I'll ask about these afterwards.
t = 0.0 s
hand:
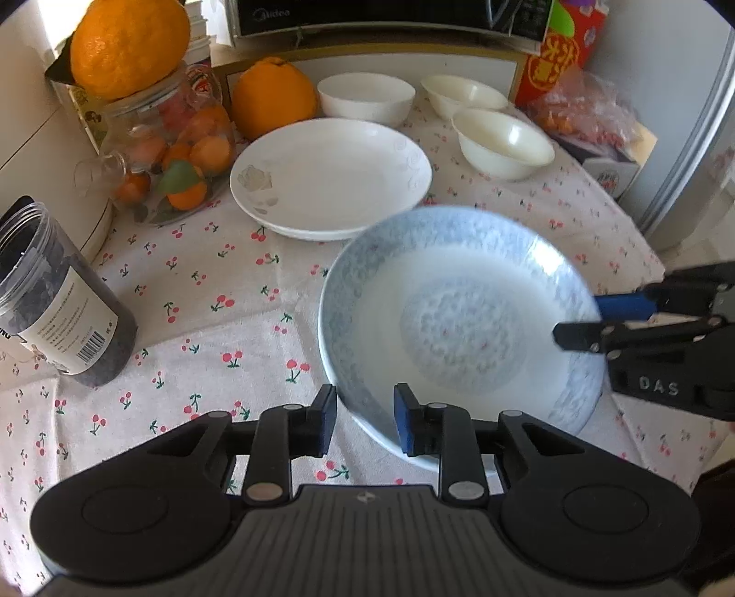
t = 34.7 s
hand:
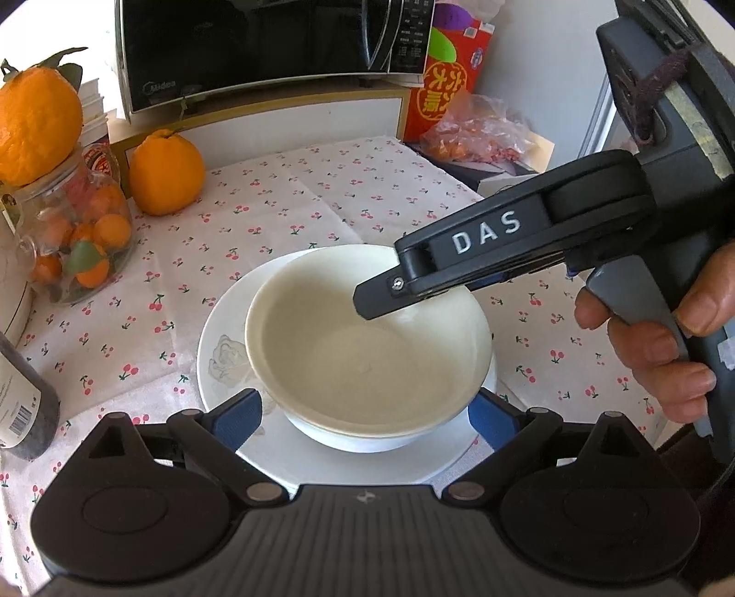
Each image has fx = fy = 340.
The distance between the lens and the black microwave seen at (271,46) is 32.2 cm.
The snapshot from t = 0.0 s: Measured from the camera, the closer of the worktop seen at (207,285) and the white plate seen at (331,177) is the worktop.
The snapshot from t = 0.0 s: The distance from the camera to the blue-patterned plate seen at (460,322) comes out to 20.3 cm.
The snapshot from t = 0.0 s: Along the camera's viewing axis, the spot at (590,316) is 17.7 cm out.
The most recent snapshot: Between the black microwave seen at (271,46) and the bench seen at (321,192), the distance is 21.3 cm.
